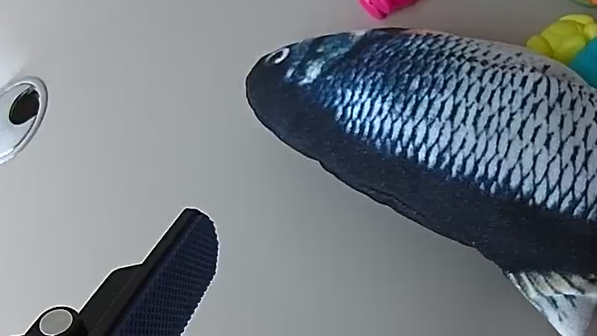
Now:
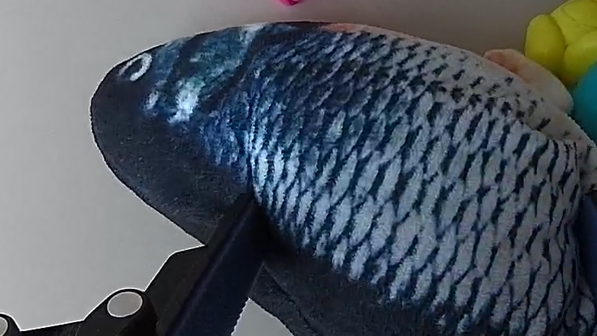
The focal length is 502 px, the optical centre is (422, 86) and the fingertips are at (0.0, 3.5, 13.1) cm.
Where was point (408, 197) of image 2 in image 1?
[459, 117]
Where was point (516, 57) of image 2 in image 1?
[523, 47]
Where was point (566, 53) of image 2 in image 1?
[554, 51]
